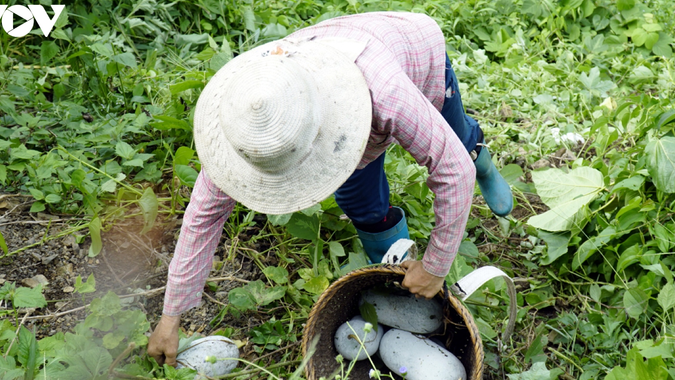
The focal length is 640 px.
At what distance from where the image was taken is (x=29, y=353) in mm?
1493

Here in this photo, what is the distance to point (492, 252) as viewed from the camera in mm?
2435

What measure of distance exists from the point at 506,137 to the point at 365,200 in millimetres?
1201

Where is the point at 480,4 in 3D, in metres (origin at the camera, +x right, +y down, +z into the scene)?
(0.87, -1.13, 3.94)

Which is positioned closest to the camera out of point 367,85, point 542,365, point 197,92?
point 367,85

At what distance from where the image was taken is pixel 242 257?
7.34ft

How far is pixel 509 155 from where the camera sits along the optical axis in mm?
2907

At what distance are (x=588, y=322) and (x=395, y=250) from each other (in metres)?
0.73

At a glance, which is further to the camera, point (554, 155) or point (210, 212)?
point (554, 155)

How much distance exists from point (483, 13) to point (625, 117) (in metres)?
1.54

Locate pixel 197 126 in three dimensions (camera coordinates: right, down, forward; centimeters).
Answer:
(-32, -15, 148)

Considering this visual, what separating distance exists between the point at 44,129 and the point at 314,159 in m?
1.52

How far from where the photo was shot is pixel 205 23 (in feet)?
10.7

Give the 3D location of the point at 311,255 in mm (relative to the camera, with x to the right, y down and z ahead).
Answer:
(-89, 225, 2201)

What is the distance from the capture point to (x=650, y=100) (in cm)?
267

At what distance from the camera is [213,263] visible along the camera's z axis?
220cm

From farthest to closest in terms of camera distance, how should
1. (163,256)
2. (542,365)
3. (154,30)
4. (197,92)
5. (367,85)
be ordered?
(154,30) > (197,92) > (163,256) > (542,365) > (367,85)

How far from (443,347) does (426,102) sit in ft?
2.63

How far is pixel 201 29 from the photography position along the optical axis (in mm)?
3300

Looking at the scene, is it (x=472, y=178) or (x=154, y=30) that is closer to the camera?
(x=472, y=178)

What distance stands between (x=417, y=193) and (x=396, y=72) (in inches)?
36.1

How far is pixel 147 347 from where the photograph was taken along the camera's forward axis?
1.76m

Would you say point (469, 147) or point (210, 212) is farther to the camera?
point (469, 147)
